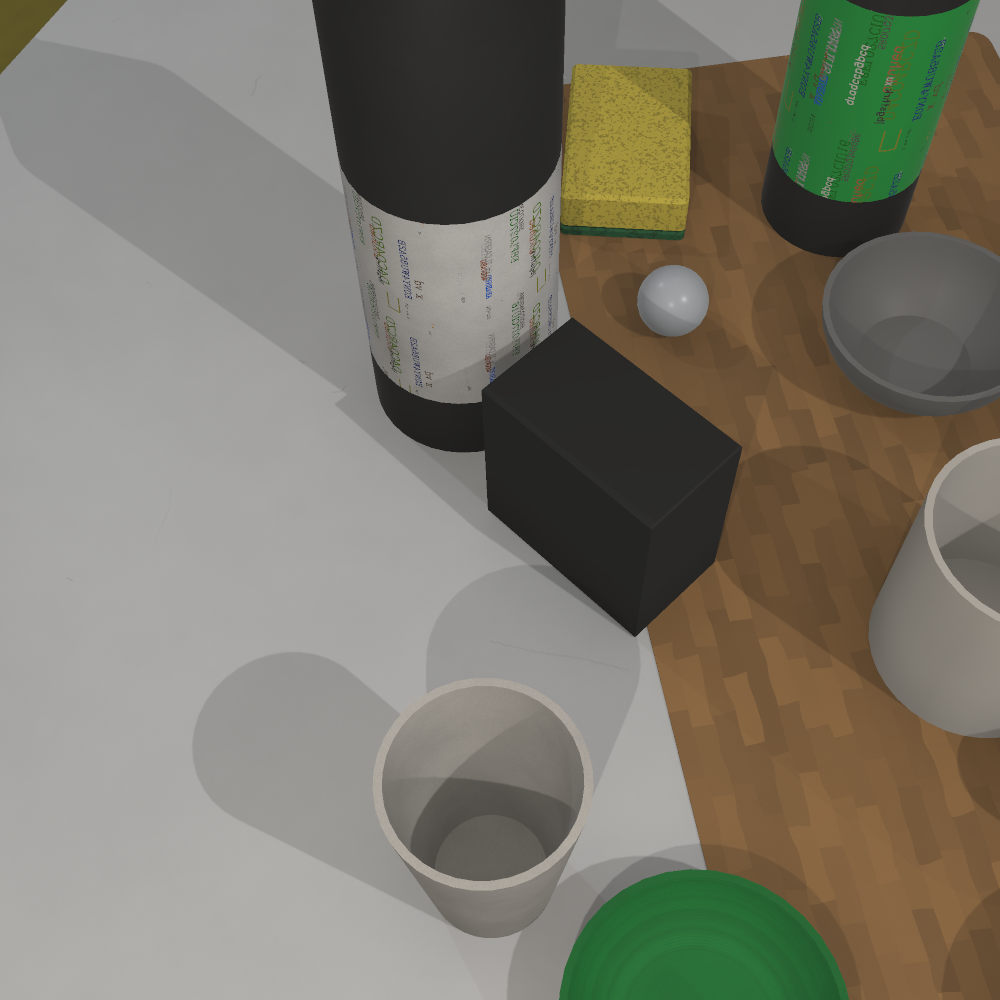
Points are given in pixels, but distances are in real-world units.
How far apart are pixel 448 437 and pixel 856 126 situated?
237 millimetres

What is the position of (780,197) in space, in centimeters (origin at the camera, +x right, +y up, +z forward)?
(14.3, 15.4, 68.0)

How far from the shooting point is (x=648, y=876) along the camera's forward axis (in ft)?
1.724

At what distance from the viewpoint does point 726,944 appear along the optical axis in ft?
1.657

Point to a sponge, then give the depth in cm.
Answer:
(627, 152), 69.0 cm

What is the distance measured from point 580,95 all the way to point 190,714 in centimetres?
38.3

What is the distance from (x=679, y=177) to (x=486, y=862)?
358 mm

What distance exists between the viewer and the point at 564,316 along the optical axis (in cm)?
67.3

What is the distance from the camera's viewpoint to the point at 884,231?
2.231 feet

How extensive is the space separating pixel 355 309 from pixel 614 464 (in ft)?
0.720

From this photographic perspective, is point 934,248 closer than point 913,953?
No

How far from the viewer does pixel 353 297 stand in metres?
0.682

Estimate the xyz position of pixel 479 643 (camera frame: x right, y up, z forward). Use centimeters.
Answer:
(-0.9, -6.2, 58.0)

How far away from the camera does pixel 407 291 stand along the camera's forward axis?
53.8cm

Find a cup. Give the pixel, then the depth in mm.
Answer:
(484,800), 525 mm

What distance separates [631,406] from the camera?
1.729 feet

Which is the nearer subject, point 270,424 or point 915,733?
point 915,733

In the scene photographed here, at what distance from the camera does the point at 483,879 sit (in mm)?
522

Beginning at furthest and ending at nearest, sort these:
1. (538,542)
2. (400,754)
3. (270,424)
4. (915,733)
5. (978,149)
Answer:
1. (978,149)
2. (270,424)
3. (538,542)
4. (915,733)
5. (400,754)
